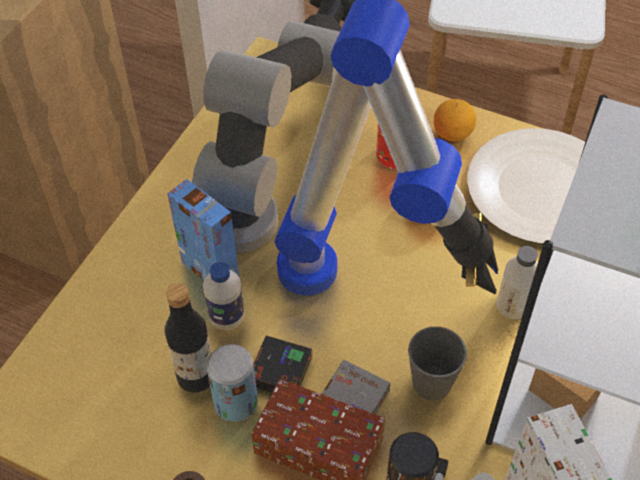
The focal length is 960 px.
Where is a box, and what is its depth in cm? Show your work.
Pixel: (280, 363)
Endpoints: (272, 391), (288, 342)
Size in the image = √((288 - 272)² + (391 - 342)²) = 52 px
Actual size ≈ 8.2 cm
Depth = focal length · actual size / size in the image = 960 · 8.2 / 52 = 151.4 cm
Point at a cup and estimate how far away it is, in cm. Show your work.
Pixel: (435, 359)
Endpoints: (416, 392), (449, 329)
Size in the image = √((449 - 416)² + (392 - 329)²) = 71 px
Actual size ≈ 10.8 cm
Depth = focal length · actual size / size in the image = 960 · 10.8 / 71 = 146.0 cm
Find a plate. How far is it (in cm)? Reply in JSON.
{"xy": [524, 180], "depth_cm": 171.9}
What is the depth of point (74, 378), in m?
1.491
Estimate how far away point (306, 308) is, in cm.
156.4
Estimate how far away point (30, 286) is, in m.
2.510
